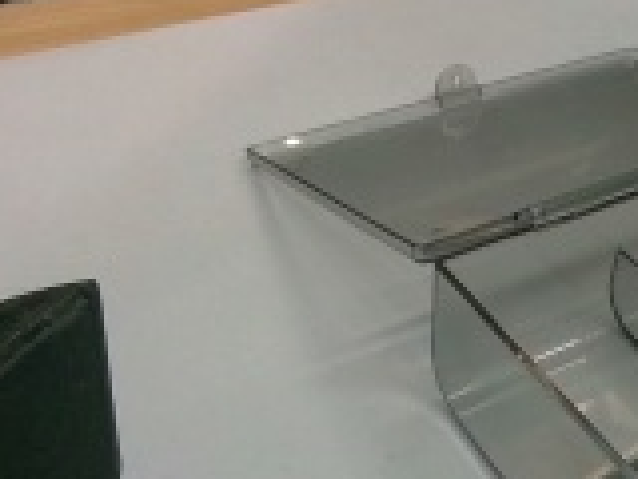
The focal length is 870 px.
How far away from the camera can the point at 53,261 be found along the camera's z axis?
0.912 ft

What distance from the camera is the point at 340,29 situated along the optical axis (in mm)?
399

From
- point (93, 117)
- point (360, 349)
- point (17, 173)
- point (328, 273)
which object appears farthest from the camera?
point (93, 117)

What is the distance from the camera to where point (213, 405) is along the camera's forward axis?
0.757 feet

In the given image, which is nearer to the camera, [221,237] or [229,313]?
[229,313]

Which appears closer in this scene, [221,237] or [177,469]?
[177,469]

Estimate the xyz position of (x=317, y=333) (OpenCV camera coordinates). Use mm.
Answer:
(0, 27, 250)

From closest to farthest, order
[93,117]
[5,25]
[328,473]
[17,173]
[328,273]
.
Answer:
[328,473], [328,273], [17,173], [93,117], [5,25]

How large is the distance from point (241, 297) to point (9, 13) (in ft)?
0.86

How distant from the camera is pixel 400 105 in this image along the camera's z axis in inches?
13.37

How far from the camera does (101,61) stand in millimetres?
376

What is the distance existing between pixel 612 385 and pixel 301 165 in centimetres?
13.7

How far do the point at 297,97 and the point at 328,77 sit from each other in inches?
0.82

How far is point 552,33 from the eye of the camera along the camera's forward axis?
1.292ft

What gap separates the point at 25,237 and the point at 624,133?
21.6cm

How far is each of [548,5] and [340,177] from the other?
0.18 m

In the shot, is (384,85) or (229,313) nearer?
(229,313)

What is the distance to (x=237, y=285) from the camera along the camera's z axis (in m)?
0.27

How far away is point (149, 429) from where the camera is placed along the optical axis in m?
0.23

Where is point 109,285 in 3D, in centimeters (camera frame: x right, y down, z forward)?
(-6.1, 1.4, 26.8)

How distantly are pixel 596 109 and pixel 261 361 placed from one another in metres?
0.18

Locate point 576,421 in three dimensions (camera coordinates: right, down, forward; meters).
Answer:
(0.051, 0.036, 0.165)

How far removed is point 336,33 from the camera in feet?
1.29
